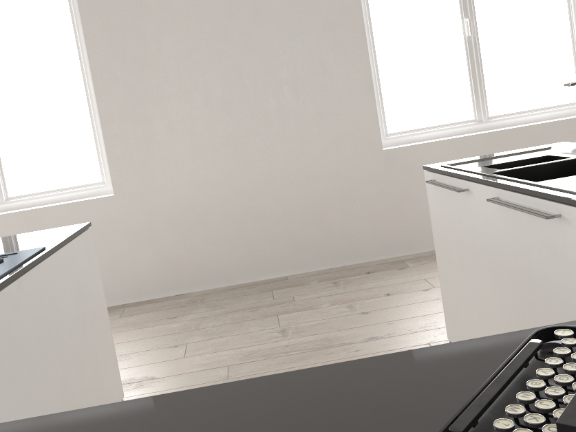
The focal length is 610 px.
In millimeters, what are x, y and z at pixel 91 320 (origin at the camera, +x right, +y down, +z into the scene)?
(-766, 405, 2367)

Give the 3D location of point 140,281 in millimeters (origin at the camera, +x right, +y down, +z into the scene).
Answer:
(-1117, 491, 4607)

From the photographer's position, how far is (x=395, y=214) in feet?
15.4

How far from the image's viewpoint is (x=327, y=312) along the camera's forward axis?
370 centimetres

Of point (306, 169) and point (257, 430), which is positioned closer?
point (257, 430)

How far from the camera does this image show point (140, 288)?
4.61m

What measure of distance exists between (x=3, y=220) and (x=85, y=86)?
1.17 meters

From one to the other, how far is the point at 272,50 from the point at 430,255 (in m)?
1.92

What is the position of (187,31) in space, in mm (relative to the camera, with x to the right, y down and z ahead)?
(-736, -1355, 4360)

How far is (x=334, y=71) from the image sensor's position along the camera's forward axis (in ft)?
14.8

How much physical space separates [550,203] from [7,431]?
1380mm

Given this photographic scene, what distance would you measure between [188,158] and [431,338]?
7.48ft

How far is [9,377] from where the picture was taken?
156 centimetres

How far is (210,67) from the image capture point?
14.5ft

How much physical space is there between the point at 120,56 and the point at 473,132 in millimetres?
2789

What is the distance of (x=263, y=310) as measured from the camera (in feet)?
12.9

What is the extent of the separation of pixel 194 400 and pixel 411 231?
4142 mm

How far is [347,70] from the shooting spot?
14.8 feet

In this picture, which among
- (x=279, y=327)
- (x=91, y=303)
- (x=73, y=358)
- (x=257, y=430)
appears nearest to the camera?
(x=257, y=430)

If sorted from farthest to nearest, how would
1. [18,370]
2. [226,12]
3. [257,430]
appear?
[226,12]
[18,370]
[257,430]

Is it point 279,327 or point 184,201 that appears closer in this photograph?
point 279,327

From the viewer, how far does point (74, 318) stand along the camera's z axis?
2165mm
